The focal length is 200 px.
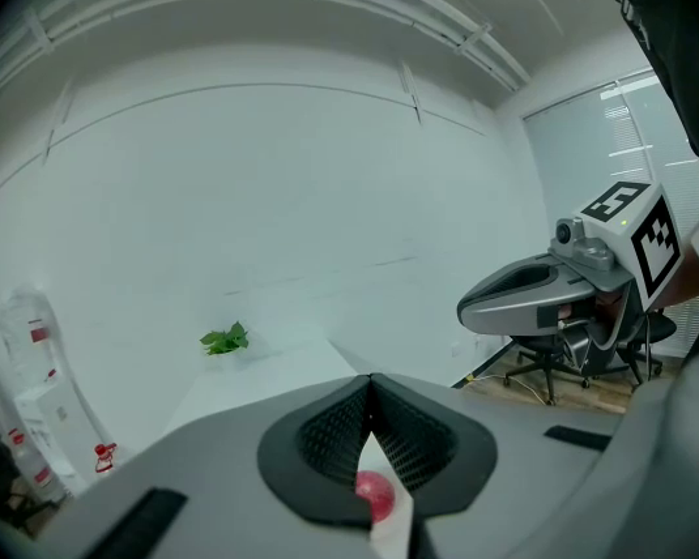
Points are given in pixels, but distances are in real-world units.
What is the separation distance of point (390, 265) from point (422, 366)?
679 mm

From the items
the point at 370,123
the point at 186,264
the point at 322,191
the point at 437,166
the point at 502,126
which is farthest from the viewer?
the point at 502,126

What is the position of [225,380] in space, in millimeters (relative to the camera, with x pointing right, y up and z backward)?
(-466, -375, -630)

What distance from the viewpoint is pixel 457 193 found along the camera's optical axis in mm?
1231

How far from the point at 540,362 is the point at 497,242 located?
1034 millimetres

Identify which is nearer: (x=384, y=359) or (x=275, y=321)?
(x=275, y=321)

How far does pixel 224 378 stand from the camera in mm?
651

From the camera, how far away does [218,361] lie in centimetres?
69.7

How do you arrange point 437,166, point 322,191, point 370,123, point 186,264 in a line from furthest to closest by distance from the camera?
1. point 437,166
2. point 370,123
3. point 322,191
4. point 186,264

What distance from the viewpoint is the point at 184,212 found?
684mm

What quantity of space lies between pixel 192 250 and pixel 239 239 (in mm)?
205

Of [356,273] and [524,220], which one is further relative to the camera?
[524,220]

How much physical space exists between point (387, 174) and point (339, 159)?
0.29 metres

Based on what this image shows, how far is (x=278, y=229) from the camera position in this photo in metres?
0.84

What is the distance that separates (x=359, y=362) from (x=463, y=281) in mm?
891

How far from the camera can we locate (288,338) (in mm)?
854

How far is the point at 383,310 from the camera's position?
1.02 metres

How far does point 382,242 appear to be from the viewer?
1015 millimetres

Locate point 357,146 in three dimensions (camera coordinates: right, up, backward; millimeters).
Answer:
(34, 727, -959)

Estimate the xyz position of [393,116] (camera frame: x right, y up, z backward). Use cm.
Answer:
(27.3, 106.3, -104.7)

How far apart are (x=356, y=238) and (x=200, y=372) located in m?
0.95

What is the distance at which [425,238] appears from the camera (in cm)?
111.9

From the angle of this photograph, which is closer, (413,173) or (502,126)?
(413,173)
